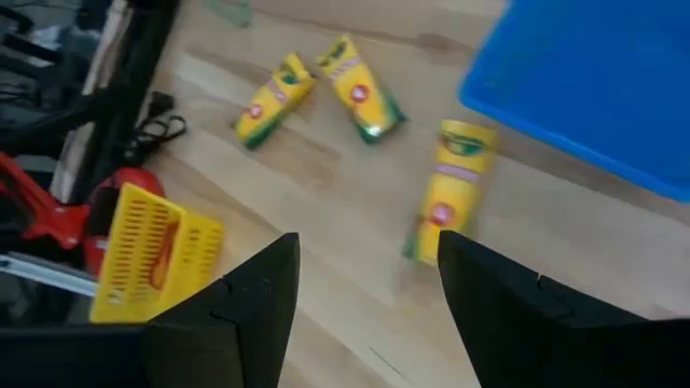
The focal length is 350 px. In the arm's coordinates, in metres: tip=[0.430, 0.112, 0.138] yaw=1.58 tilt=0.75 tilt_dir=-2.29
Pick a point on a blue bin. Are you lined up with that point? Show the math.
Blue bin: at (578, 77)
Going straight down, the gripper lands at: (488, 242)
Error right in the image ~ 0.056 m
Error up in the image ~ 0.099 m
Image right, in the arm's axes = (cos(yaw), sin(yaw)) = (cos(1.58), sin(1.58)) = (-0.009, 1.000)
Image up, in the arm's axes = (-sin(yaw), cos(yaw)) = (-1.000, -0.009)
Move = error right * image right + error up * image up = 0.056 * (-0.009, 1.000) + 0.099 * (-1.000, -0.009) = (-0.100, 0.055) m
New position = tip + move = (0.430, 0.112) + (-0.100, 0.055) = (0.330, 0.167) m
Length of the move = sqrt((-0.100)**2 + 0.055**2) = 0.114 m
Lined up (within 0.02 m)? 0.114 >= 0.02, so no
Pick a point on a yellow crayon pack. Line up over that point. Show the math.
Yellow crayon pack: at (368, 98)
Going straight down, the gripper lands at: (488, 242)
Error right in the image ~ -0.075 m
Error up in the image ~ 0.106 m
Image right, in the arm's axes = (cos(yaw), sin(yaw)) = (cos(1.58), sin(1.58)) = (-0.009, 1.000)
Image up, in the arm's axes = (-sin(yaw), cos(yaw)) = (-1.000, -0.009)
Move = error right * image right + error up * image up = -0.075 * (-0.009, 1.000) + 0.106 * (-1.000, -0.009) = (-0.105, -0.076) m
New position = tip + move = (0.430, 0.112) + (-0.105, -0.076) = (0.325, 0.036) m
Length of the move = sqrt((-0.105)**2 + (-0.076)**2) = 0.130 m
Lined up before moving (within 0.02 m)? 0.130 >= 0.02, so no
